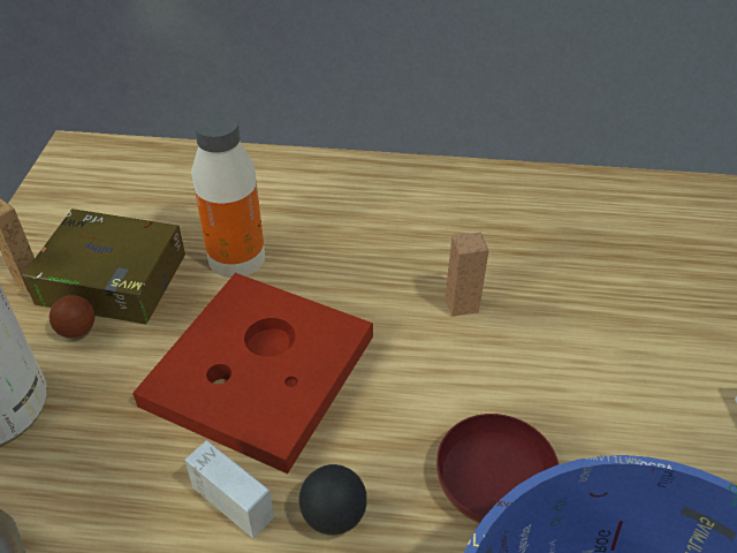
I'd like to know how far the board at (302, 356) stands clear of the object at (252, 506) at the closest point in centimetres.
1.7 cm
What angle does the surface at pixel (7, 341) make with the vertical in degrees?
0 deg
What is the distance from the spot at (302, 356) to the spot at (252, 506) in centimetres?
12.4 cm
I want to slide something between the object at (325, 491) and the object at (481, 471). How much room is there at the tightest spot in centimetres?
4.6 cm
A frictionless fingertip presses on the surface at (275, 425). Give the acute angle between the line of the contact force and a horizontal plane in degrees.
90 deg
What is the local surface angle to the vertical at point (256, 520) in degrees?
0 deg
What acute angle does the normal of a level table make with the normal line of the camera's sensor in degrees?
45 deg
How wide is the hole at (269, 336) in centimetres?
3.6 cm
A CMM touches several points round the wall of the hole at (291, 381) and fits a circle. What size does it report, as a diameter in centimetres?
0.9 cm
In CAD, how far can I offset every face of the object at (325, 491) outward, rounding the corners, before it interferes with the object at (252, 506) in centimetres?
1.6 cm
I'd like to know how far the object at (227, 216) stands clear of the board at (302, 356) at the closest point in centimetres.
1.0 cm
